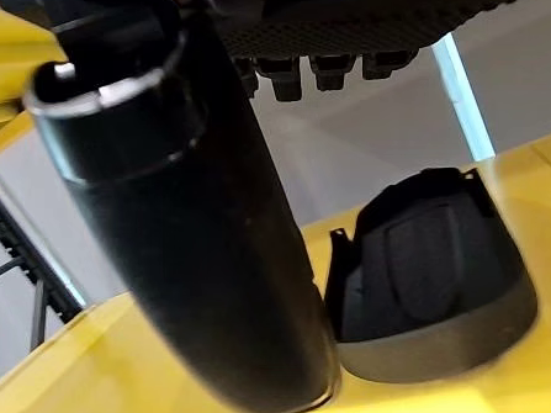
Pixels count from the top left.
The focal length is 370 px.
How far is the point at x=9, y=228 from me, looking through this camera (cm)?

83 centimetres

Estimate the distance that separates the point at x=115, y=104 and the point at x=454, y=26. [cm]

6 centimetres

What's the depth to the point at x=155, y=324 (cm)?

8 centimetres

